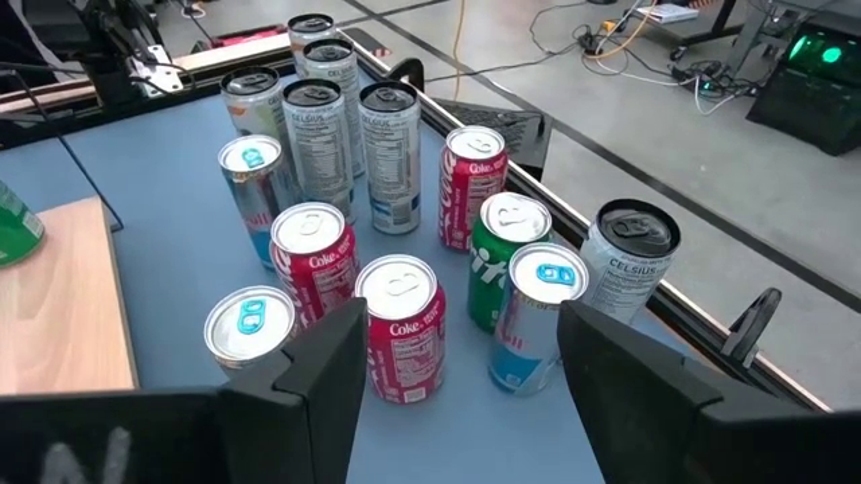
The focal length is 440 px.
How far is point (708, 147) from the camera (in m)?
2.08
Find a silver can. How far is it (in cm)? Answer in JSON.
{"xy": [390, 113], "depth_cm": 38.2}
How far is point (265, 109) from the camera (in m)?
0.41
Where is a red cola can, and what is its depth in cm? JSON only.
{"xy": [312, 248], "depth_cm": 31.2}
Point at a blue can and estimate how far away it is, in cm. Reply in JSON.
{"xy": [256, 170], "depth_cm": 35.8}
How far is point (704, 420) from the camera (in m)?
0.06
